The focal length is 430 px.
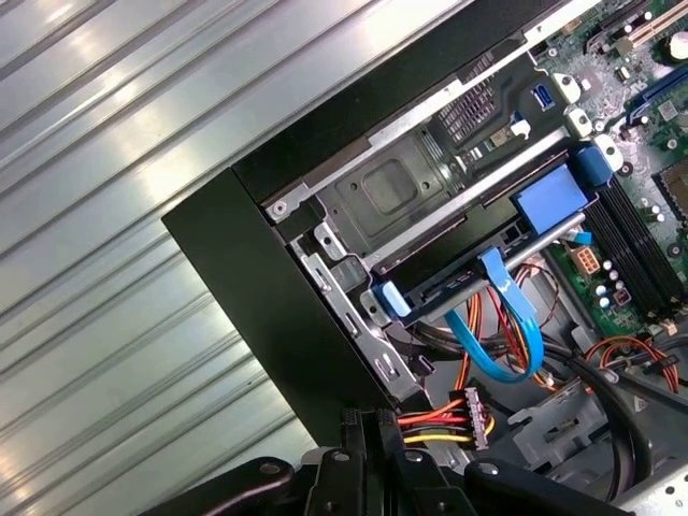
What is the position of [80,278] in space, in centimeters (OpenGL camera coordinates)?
(-21.7, -1.2, -34.5)

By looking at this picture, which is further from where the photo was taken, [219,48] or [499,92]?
[219,48]

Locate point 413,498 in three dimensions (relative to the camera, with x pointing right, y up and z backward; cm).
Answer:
(1.5, -5.0, -9.0)

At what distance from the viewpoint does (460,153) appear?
0.318 m

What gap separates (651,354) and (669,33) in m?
0.238

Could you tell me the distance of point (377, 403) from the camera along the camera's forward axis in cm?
17.3

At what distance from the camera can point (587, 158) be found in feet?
0.589

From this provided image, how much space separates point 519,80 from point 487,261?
0.299ft

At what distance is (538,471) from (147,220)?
37.3cm

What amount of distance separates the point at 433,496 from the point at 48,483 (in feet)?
1.303

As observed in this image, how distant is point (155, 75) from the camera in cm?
33.6

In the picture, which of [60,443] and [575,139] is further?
[60,443]

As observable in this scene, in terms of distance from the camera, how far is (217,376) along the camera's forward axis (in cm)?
34.9

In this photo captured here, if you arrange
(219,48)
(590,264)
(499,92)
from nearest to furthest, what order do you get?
(499,92)
(590,264)
(219,48)

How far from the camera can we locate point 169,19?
0.334m

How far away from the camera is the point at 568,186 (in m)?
0.184

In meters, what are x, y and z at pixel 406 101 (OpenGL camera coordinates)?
(0.025, 0.064, -0.167)

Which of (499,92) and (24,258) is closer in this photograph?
(499,92)

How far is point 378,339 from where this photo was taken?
17.7 cm

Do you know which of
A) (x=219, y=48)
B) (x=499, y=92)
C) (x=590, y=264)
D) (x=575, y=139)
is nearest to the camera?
(x=575, y=139)

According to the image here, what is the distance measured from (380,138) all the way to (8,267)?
0.341m

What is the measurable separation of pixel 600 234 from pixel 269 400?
290 millimetres

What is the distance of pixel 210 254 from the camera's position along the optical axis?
0.170m
